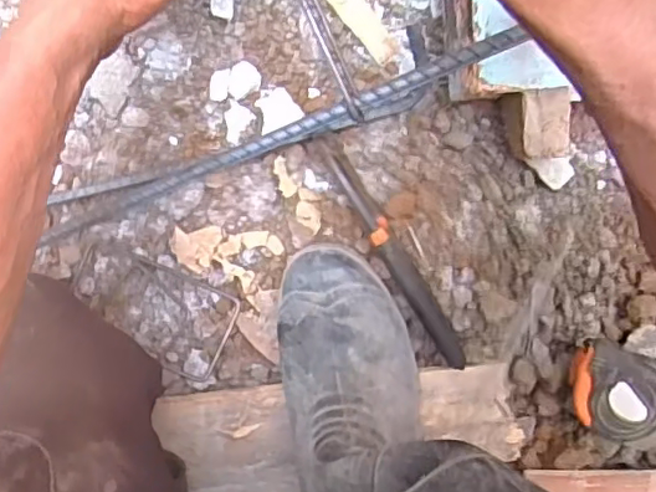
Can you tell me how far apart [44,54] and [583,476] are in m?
0.519

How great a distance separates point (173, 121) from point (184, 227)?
8.9cm

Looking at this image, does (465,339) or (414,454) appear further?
(465,339)

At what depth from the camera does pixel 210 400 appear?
591mm

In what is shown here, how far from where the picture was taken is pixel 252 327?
594 millimetres

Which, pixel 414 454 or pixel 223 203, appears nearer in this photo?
pixel 414 454

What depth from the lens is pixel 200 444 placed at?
1.938 ft

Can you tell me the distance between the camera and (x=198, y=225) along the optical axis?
1.881 ft

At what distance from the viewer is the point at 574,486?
0.593m

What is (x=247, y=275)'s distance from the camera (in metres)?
0.584

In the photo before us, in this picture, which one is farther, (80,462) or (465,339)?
(465,339)

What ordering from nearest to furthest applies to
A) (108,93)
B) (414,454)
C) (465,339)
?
(414,454) < (108,93) < (465,339)

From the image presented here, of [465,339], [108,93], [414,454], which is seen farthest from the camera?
[465,339]

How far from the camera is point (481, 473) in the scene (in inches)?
13.57

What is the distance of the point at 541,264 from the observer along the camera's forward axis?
1.855 feet

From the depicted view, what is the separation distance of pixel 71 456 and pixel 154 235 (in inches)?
8.59

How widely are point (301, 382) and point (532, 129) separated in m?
0.249

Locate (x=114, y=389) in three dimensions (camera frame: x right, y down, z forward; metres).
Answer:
(-0.152, 0.103, 0.478)

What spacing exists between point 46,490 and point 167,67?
324mm

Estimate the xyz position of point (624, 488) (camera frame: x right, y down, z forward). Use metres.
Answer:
(0.237, 0.198, 0.602)

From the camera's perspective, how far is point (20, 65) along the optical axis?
0.985ft

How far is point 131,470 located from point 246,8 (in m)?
0.351

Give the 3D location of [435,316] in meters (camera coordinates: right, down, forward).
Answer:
(0.079, 0.053, 0.543)
